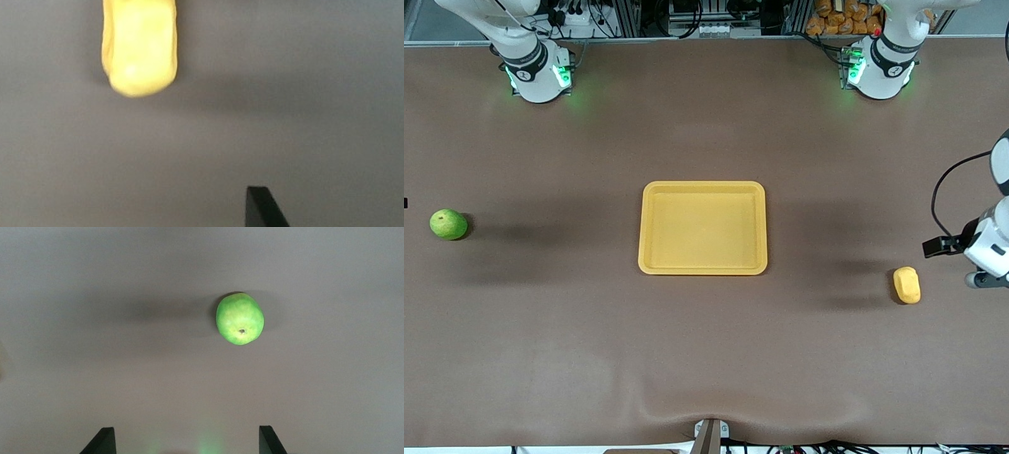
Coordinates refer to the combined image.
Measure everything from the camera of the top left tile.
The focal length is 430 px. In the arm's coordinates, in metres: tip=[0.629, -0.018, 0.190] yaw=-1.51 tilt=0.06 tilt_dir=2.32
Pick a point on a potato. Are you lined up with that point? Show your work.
Potato: pixel (141, 33)
Where the gripper would land: (146, 99)
Gap right in the image ≈ 0.002 m
Gap up in the image ≈ 0.058 m
Image right, in the arm's axes = (cos(yaw), sin(yaw)) = (cos(-1.51), sin(-1.51)) = (0.061, -0.998)
Image up, in the arm's axes = (-sin(yaw), cos(yaw)) = (0.998, 0.061)
Move = gap right × image right + gap up × image up = 0.002 × (0.061, -0.998) + 0.058 × (0.998, 0.061) = (0.058, 0.002) m
New position = tip + move = (0.629, -0.018) + (0.058, 0.002) = (0.687, -0.016) m
Distance to move = √(0.058² + 0.002²) = 0.058 m
Lined up (within 0.02 m)? 0.058 ≥ 0.02, so no
